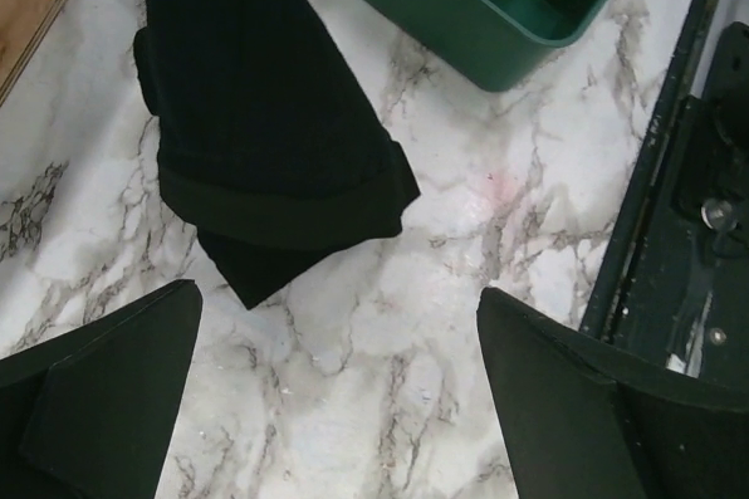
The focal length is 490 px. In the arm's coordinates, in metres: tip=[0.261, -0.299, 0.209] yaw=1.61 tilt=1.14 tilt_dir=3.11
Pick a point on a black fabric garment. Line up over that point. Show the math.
Black fabric garment: pixel (278, 160)
Where the gripper would land: (298, 339)
Gap right in the picture ≈ -0.017 m
Gap up in the picture ≈ 0.058 m
Picture right, in the arm's axes = (cos(yaw), sin(yaw)) = (cos(1.61), sin(1.61)) = (-0.039, 0.999)
Picture up, in the arm's axes = (-sin(yaw), cos(yaw)) = (-0.999, -0.039)
Move = gap right × picture right + gap up × picture up = -0.017 × (-0.039, 0.999) + 0.058 × (-0.999, -0.039) = (-0.057, -0.019) m
Target = tip + move = (0.261, -0.299) + (-0.057, -0.019) = (0.204, -0.318) m
Length of the move = √((-0.057)² + (-0.019)²) = 0.060 m
Lined up already (within 0.02 m)? 0.060 ≥ 0.02, so no
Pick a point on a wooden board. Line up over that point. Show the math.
Wooden board: pixel (4, 0)
Where the gripper would land: (298, 339)
Gap right in the picture ≈ -0.208 m
Gap up in the picture ≈ 0.224 m
Picture right, in the arm's axes = (cos(yaw), sin(yaw)) = (cos(1.61), sin(1.61)) = (-0.039, 0.999)
Picture up, in the arm's axes = (-sin(yaw), cos(yaw)) = (-0.999, -0.039)
Move = gap right × picture right + gap up × picture up = -0.208 × (-0.039, 0.999) + 0.224 × (-0.999, -0.039) = (-0.216, -0.217) m
Target = tip + move = (0.261, -0.299) + (-0.216, -0.217) = (0.045, -0.516) m
Length of the move = √((-0.216)² + (-0.217)²) = 0.306 m
Lined up already (within 0.02 m)? 0.306 ≥ 0.02, so no
